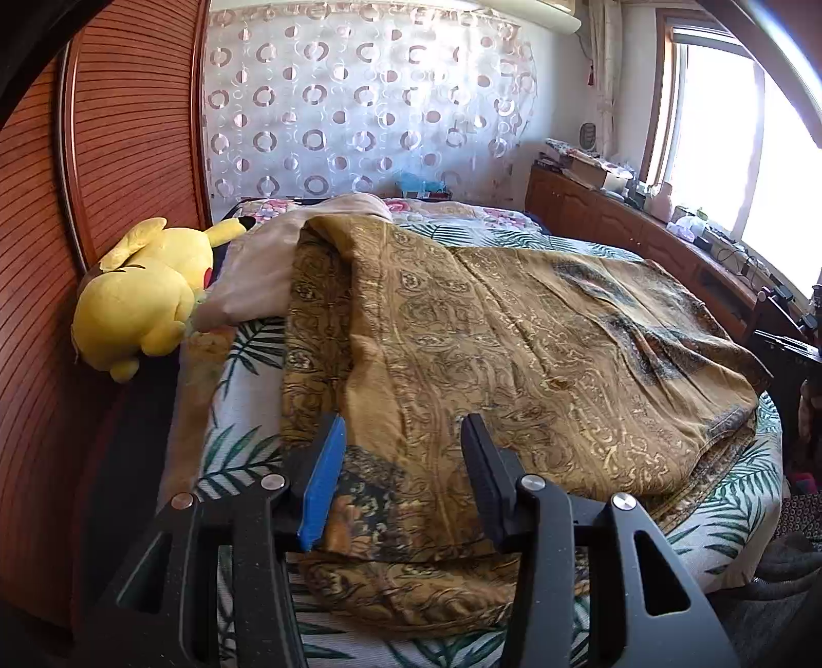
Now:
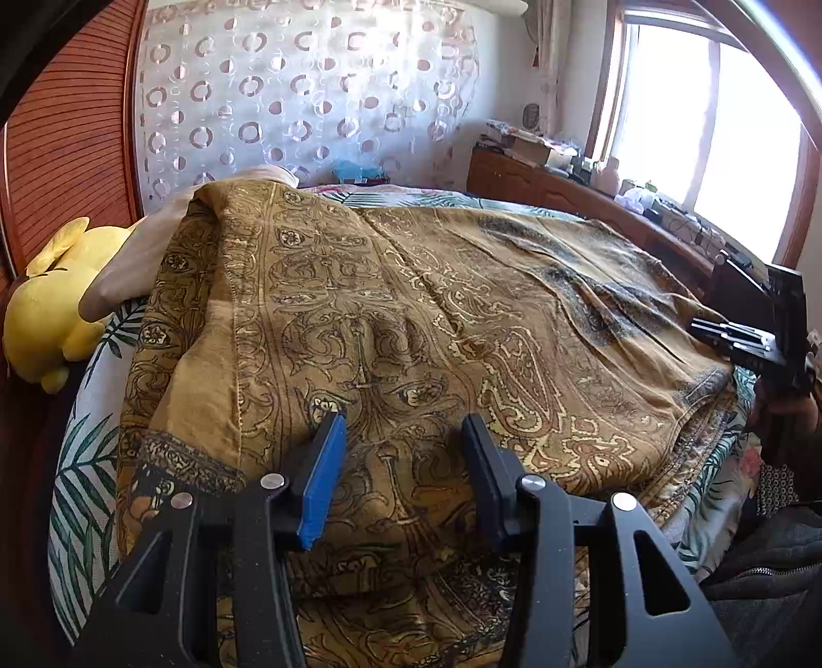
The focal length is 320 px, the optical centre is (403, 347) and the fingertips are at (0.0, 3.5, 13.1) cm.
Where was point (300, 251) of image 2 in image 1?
[420, 294]
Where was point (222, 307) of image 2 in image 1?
[368, 343]
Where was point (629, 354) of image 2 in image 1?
[668, 394]
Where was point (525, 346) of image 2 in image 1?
[596, 382]
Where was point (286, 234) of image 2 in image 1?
[406, 276]
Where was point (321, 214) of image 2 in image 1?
[426, 255]
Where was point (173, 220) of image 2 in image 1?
[285, 244]
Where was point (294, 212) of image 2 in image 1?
[405, 253]
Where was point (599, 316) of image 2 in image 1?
[648, 361]
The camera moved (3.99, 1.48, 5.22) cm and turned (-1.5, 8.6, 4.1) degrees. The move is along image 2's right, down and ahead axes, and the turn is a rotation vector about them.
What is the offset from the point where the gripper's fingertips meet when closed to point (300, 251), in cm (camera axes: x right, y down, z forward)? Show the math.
In image 1: (420, 294)
Lens distortion: too large to triangulate
Depth ≈ 19.4 cm
Right of the camera ≈ -6.7 cm
Down from the camera ≈ -6.3 cm
From the fingertips = (right, down, depth) − fingertips = (-6.7, -6.3, 19.4) − (0.0, 3.5, 13.1) = (-6.7, -9.8, 6.3) cm
Is that point where the fingertips would close? no
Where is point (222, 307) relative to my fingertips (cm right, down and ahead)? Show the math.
In image 1: (368, 343)
Lens distortion: too large to triangulate
Depth ≈ 14.0 cm
Right of the camera ≈ -9.0 cm
Down from the camera ≈ -2.0 cm
From the fingertips = (right, down, depth) − fingertips = (-9.0, -2.0, 14.0) − (0.0, 3.5, 13.1) = (-9.0, -5.5, 0.9) cm
Is that point where the fingertips would close? no
